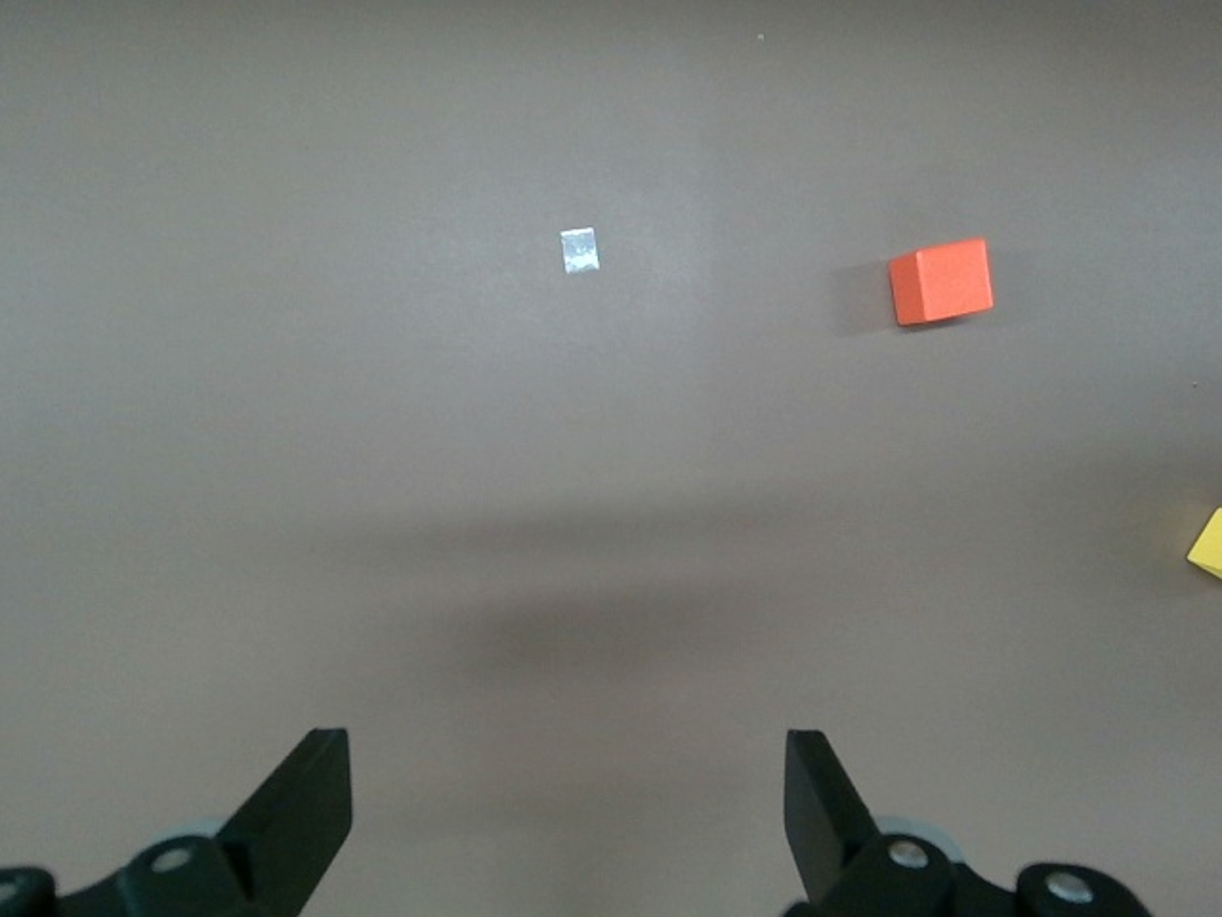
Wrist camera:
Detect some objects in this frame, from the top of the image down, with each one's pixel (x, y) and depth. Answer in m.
1. silver square sticker: [579, 247], 0.538 m
2. red block: [934, 283], 0.507 m

